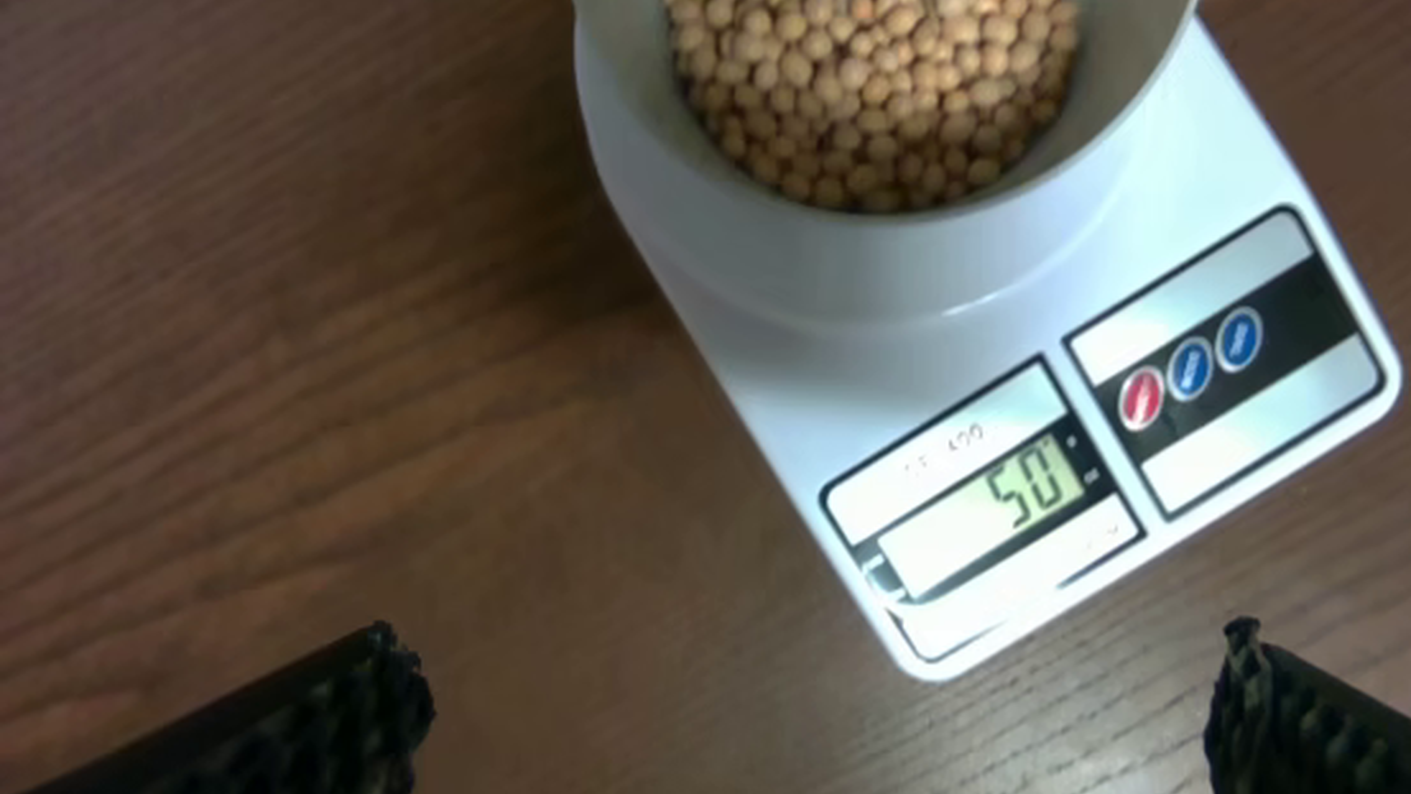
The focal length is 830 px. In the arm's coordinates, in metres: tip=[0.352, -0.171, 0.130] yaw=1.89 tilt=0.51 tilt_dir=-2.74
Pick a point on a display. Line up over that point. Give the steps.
Display: at (1026, 488)
Where the gripper would land: (837, 554)
Error right in the picture ≈ 0.049 m
Error up in the picture ≈ 0.017 m
Picture right, in the arm's axes = (cos(yaw), sin(yaw)) = (cos(1.89), sin(1.89)) = (-0.314, 0.949)
Picture up, in the arm's axes = (-sin(yaw), cos(yaw)) = (-0.949, -0.314)
Move = error right * picture right + error up * picture up = 0.049 * (-0.314, 0.949) + 0.017 * (-0.949, -0.314) = (-0.032, 0.041) m
New position = tip + move = (0.352, -0.171) + (-0.032, 0.041) = (0.320, -0.130) m
Distance to move = sqrt((-0.032)^2 + 0.041^2) = 0.052 m
Lined up before the move (within 0.02 m)? 0.052 >= 0.02, so no
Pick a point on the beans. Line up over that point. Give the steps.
Beans: at (868, 65)
Where the gripper would land: (837, 554)
Error right in the picture ≈ 0.006 m
Error up in the picture ≈ 0.108 m
Picture right, in the arm's axes = (cos(yaw), sin(yaw)) = (cos(1.89), sin(1.89)) = (-0.314, 0.949)
Picture up, in the arm's axes = (-sin(yaw), cos(yaw)) = (-0.949, -0.314)
Move = error right * picture right + error up * picture up = 0.006 * (-0.314, 0.949) + 0.108 * (-0.949, -0.314) = (-0.104, -0.028) m
New position = tip + move = (0.352, -0.171) + (-0.104, -0.028) = (0.248, -0.199) m
Distance to move = sqrt((-0.104)^2 + (-0.028)^2) = 0.108 m
Lined up before the move (within 0.02 m)? 0.108 >= 0.02, so no
